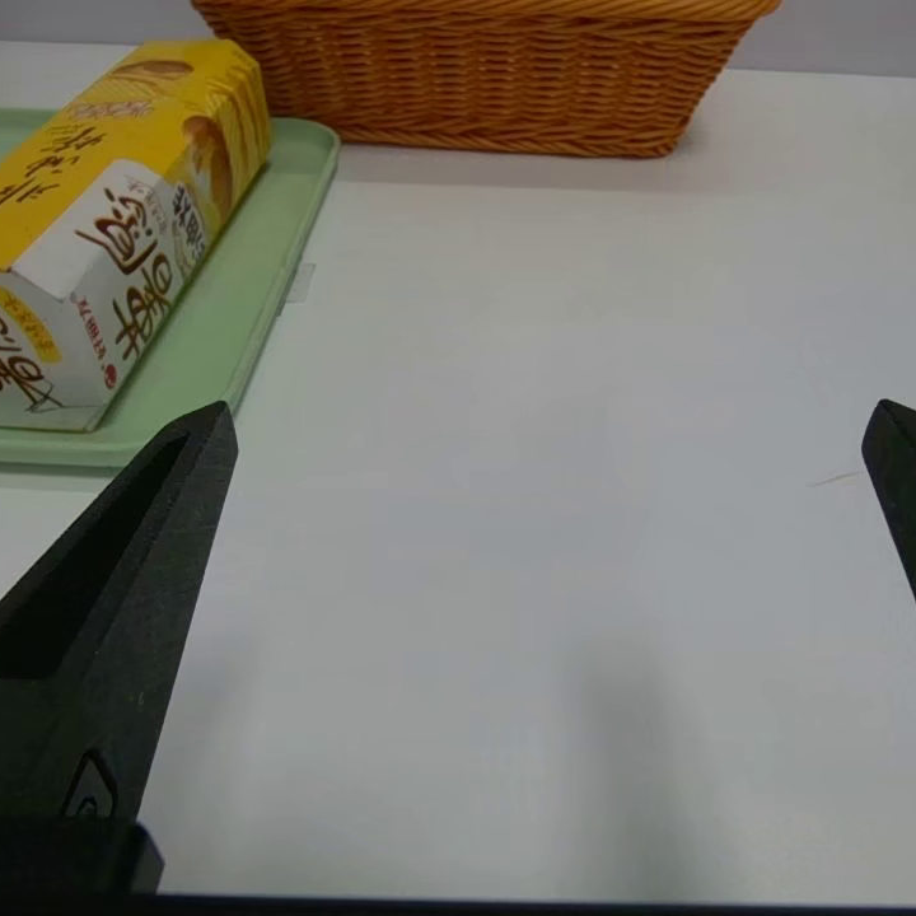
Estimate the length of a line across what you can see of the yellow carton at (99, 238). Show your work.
Real size ≈ 7.4 cm
Edges: (20, 146), (166, 315)
Size in pixels = √((166 - 20)² + (315 - 146)²) = 223 px
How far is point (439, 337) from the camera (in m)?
0.322
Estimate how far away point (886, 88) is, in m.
0.550
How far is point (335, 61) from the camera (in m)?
0.411
